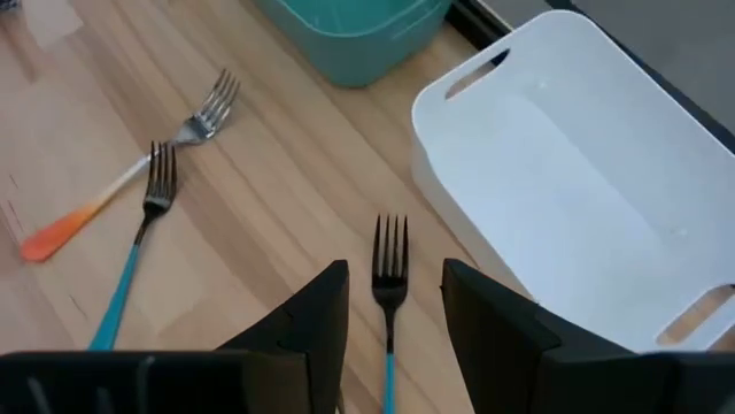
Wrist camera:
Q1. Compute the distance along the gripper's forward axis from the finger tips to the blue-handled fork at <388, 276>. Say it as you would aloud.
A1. Fourteen centimetres.

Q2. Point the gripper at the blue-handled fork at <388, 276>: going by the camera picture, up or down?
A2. Down.

